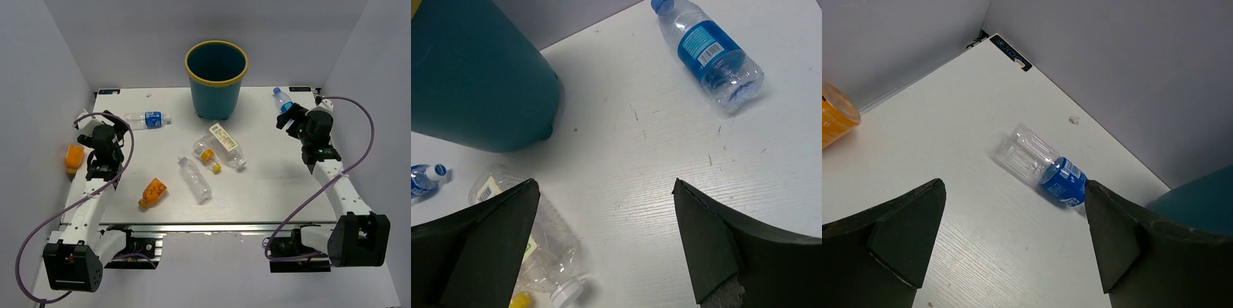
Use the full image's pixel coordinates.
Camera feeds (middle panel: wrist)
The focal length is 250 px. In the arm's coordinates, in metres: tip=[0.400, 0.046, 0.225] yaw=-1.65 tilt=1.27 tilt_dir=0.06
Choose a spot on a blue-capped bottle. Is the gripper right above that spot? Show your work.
Blue-capped bottle: pixel (710, 51)
Going straight down, the gripper lands at: (678, 221)
Gap right in the picture ≈ 0.070 m
Gap up in the picture ≈ 0.195 m
Picture right, in the arm's axes = (cos(yaw), sin(yaw)) = (cos(-1.65), sin(-1.65)) = (-0.079, -0.997)
Picture up, in the arm's axes = (-sin(yaw), cos(yaw)) = (0.997, -0.079)
Move = gap right · picture right + gap up · picture up = 0.070 · (-0.079, -0.997) + 0.195 · (0.997, -0.079) = (0.189, -0.085) m
New position = tip + move = (0.400, 0.046) + (0.189, -0.085) = (0.589, -0.039) m
Distance to move = √(0.189² + (-0.085)²) = 0.207 m
Lined up (within 0.02 m)? 0.207 ≥ 0.02, so no
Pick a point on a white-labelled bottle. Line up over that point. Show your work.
White-labelled bottle: pixel (533, 249)
Going straight down, the gripper lands at: (678, 221)
Gap right in the picture ≈ -0.237 m
Gap up in the picture ≈ -0.036 m
Picture right, in the arm's axes = (cos(yaw), sin(yaw)) = (cos(-1.65), sin(-1.65)) = (-0.079, -0.997)
Picture up, in the arm's axes = (-sin(yaw), cos(yaw)) = (0.997, -0.079)
Move = gap right · picture right + gap up · picture up = -0.237 · (-0.079, -0.997) + (-0.036) · (0.997, -0.079) = (-0.017, 0.239) m
New position = tip + move = (0.400, 0.046) + (-0.017, 0.239) = (0.383, 0.285) m
Distance to move = √((-0.017)² + 0.239²) = 0.240 m
Lined up before the move (within 0.02 m)? 0.240 ≥ 0.02, so no
